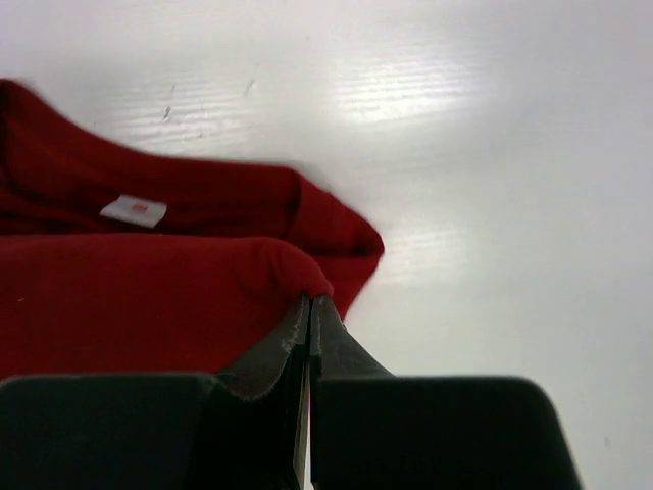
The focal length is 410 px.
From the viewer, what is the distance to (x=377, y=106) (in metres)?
0.208

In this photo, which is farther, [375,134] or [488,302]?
[488,302]

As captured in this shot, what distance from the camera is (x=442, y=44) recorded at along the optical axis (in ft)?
0.654

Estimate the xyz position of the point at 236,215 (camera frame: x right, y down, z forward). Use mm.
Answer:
(-48, -17, 210)

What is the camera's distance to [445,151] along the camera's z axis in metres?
0.217

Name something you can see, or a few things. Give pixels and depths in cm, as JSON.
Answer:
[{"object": "red t-shirt", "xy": [153, 296], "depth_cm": 19.5}]

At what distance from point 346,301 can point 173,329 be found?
90 millimetres

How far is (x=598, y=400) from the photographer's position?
282mm

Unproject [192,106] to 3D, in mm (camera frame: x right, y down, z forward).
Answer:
(-69, -72, 203)

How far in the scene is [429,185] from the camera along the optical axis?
0.223 metres

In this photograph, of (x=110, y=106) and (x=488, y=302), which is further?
(x=488, y=302)

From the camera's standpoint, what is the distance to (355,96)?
0.675ft

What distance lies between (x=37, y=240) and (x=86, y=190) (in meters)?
0.033

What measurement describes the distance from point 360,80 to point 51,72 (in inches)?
5.97

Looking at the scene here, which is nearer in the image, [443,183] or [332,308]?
[332,308]

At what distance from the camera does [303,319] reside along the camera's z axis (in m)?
0.115

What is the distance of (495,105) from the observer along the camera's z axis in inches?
8.28

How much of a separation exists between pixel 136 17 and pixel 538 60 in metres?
0.199
